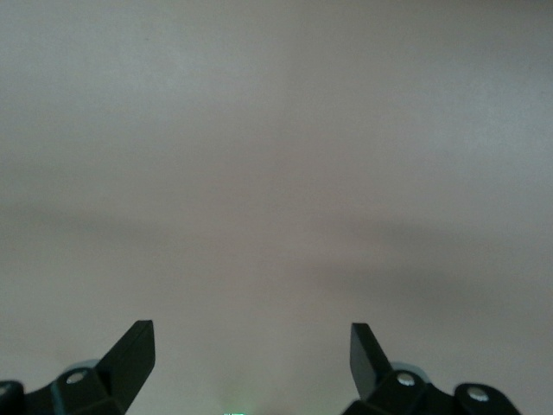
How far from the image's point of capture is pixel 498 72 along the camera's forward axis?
0.497 m

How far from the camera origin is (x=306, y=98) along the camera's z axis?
51.4 centimetres

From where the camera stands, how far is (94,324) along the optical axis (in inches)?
24.41

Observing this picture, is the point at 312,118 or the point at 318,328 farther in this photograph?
the point at 318,328

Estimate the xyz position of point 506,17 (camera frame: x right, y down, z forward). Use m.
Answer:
(0.330, -0.277, 0.480)

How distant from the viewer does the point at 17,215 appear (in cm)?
57.6

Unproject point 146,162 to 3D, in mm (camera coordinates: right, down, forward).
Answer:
(-216, -75, 546)

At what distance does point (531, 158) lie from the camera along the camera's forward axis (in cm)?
52.4

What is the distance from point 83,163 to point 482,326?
0.746m

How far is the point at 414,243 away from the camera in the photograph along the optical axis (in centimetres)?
56.2

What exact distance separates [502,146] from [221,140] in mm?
443

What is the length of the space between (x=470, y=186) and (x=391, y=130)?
159 millimetres

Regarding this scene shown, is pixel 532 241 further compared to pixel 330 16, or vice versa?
pixel 532 241

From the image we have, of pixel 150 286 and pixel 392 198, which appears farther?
pixel 150 286

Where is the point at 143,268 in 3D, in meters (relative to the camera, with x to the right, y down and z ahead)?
(-0.240, 0.106, 0.590)

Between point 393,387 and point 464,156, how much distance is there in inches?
20.33

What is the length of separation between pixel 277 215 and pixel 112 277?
319 millimetres

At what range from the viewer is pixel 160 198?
1.834 ft

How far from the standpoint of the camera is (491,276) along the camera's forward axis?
1.870 feet

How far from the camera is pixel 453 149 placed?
0.524 meters
